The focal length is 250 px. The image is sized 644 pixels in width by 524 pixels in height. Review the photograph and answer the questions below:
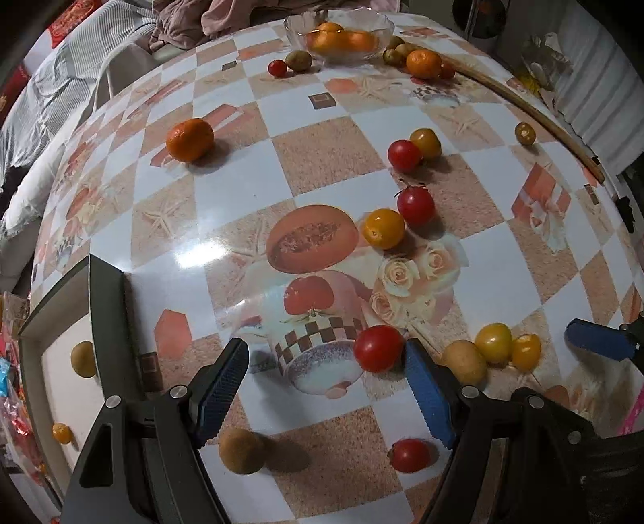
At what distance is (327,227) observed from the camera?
0.142m

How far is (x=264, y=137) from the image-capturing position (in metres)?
0.168

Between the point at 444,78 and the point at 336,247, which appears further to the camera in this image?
the point at 444,78

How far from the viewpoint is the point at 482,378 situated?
0.098m

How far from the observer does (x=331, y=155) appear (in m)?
0.158

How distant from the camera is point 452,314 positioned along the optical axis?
0.406 ft

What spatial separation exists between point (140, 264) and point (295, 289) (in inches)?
4.75

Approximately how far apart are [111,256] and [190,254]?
3.59 inches

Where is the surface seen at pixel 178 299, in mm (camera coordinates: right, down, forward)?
(-91, 15, 136)

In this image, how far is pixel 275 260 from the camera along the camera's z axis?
13.8cm

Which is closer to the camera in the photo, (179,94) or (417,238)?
(417,238)

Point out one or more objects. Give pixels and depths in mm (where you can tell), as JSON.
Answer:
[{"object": "red cherry tomato", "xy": [378, 349], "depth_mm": 106}, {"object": "brown longan", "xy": [464, 361], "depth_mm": 99}, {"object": "orange", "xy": [189, 139], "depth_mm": 143}, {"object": "dark-rimmed tray", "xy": [106, 323]}, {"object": "glass bowl", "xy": [298, 30]}, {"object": "wooden stick", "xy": [536, 113]}]

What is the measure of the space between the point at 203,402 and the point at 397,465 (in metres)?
0.093

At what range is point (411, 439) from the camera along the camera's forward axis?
98mm

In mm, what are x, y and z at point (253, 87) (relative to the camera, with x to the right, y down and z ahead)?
(-73, -192, 193)

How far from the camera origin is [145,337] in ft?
0.425

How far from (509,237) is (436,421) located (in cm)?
13.3

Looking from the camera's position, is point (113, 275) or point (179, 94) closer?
point (113, 275)
